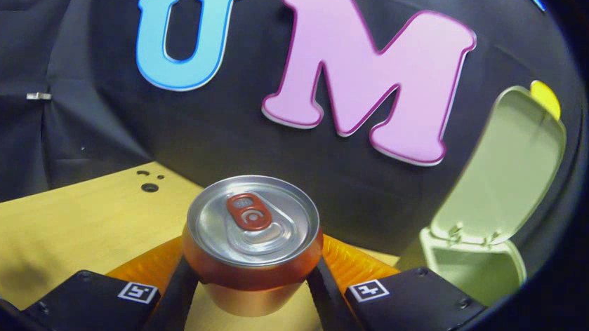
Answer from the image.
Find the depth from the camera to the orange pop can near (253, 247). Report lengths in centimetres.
Roughly 8.5 centimetres from the viewpoint.
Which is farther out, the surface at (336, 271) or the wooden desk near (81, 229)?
The wooden desk near (81, 229).
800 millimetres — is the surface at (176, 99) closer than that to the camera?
Yes
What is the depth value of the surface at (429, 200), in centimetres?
Roughly 41.5 centimetres from the viewpoint.
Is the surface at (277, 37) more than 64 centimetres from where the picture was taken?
No
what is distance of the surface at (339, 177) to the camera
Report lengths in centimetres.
46.1 centimetres, roughly.
